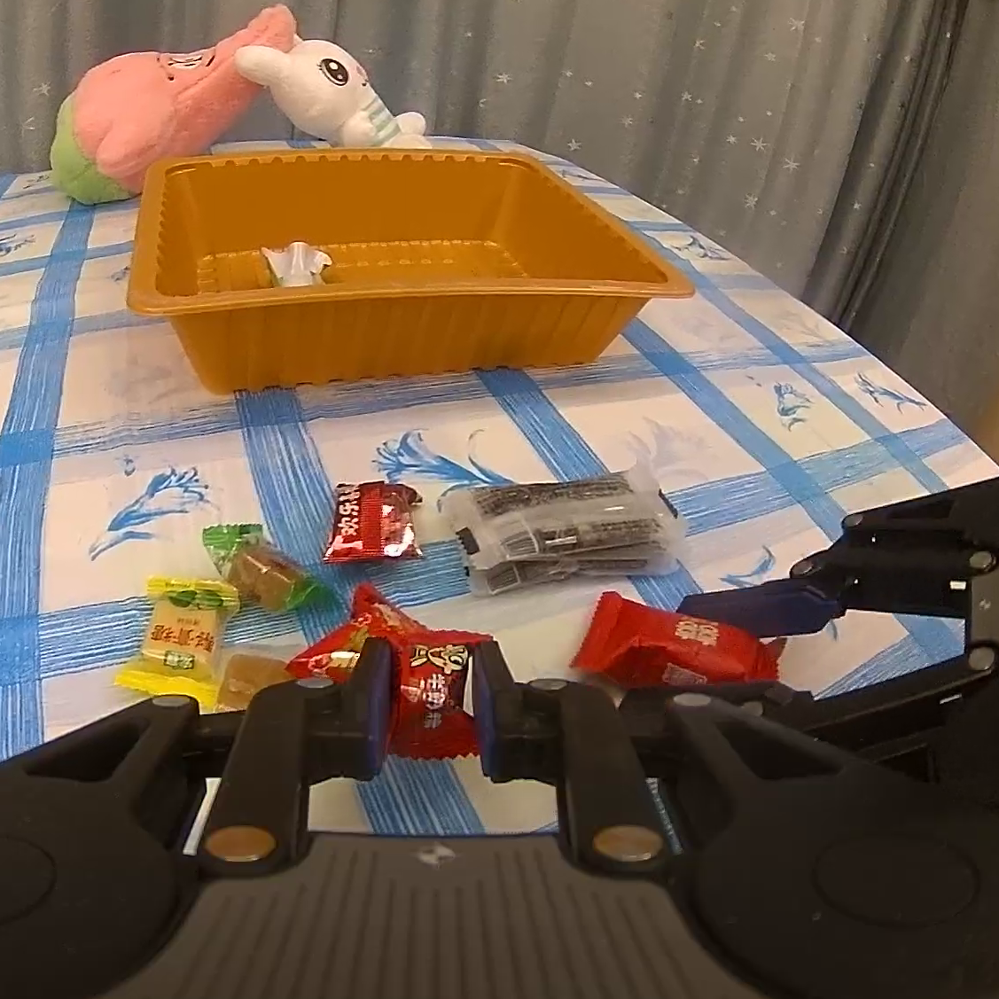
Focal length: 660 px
In a 1x2 grid whose cells are indexed by increasing x, which cell contains the white rabbit plush, column 1 or column 0?
Answer: column 0
If the photo is trimmed a little at a time from the top, which of the white rabbit plush or the red candy at <375, 511> gets cut off first?
Answer: the white rabbit plush
Would rotating the camera to the right push the white rabbit plush further from the centre of view?
Answer: yes
If the two were slid sideways, each keeping its distance from the camera, until they overlapped in the picture, which of the white rabbit plush or the red candy at <375, 511> would be on top?
Answer: the red candy
